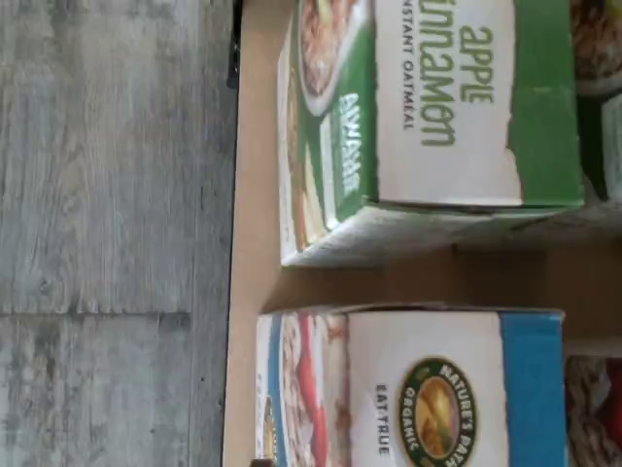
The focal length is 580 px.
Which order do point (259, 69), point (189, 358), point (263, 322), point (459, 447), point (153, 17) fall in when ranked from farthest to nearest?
point (153, 17), point (189, 358), point (259, 69), point (263, 322), point (459, 447)

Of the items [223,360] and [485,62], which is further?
[223,360]

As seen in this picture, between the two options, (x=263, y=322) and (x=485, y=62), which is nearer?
(x=485, y=62)

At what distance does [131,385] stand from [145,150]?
16.8 centimetres

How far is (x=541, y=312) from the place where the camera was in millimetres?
160

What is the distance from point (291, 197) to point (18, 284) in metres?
0.23

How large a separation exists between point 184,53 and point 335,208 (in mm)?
311

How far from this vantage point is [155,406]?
0.41 m

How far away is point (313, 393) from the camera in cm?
18.2

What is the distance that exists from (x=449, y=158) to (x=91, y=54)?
1.189 ft

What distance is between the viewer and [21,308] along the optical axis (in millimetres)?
404

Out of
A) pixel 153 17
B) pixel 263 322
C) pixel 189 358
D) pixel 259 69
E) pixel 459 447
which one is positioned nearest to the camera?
pixel 459 447

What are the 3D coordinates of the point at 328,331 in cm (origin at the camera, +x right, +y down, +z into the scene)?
(0.2, 2.3, 15.4)

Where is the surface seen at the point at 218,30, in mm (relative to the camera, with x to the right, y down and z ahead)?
(-78, -164, 453)

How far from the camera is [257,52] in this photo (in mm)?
369

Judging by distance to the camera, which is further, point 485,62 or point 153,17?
point 153,17

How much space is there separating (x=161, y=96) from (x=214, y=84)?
0.04 metres

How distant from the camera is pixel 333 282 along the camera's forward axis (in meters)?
0.35

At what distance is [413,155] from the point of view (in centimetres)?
15.9

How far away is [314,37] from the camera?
220mm

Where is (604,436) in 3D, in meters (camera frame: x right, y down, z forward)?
(0.107, 0.072, 0.221)

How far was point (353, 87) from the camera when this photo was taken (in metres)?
0.17

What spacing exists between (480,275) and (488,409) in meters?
0.23
